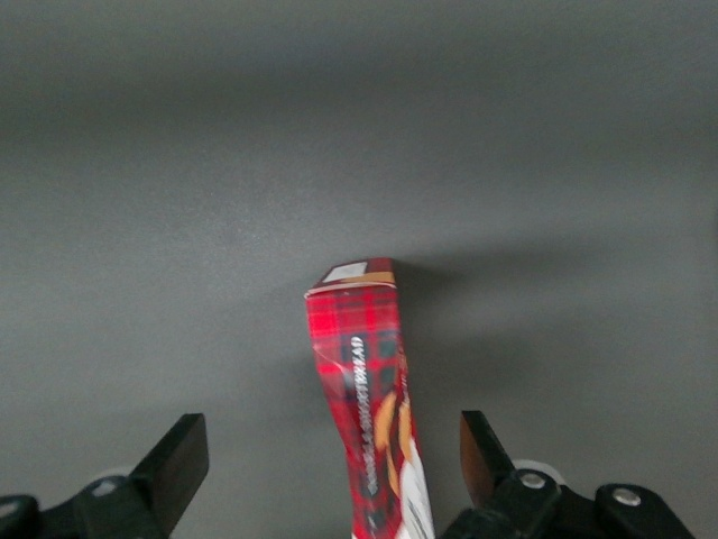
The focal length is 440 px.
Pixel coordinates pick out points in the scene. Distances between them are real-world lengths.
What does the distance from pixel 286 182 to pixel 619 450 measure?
300 millimetres

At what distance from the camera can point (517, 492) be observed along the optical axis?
9.9 cm

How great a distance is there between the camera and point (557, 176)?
290 millimetres

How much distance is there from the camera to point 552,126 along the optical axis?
0.286m

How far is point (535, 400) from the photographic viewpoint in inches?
11.99

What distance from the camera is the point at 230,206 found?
0.959 feet

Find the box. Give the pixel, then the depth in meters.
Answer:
(369, 382), 0.199 meters

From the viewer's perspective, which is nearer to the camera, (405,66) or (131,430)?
(405,66)

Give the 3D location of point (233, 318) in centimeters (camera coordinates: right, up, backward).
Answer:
(-8.8, -3.0, -30.0)

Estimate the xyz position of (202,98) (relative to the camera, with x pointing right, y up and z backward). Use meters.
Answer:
(-0.105, 0.117, -0.286)

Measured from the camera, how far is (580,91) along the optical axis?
0.933 feet

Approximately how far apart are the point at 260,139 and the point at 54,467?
27.5 cm

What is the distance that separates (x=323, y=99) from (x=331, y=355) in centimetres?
17.6

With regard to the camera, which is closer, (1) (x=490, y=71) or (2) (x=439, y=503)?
(1) (x=490, y=71)

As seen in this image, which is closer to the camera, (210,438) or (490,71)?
(490,71)

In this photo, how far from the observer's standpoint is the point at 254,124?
28.7 centimetres

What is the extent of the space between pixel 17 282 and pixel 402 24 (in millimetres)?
312

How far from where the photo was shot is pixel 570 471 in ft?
1.016
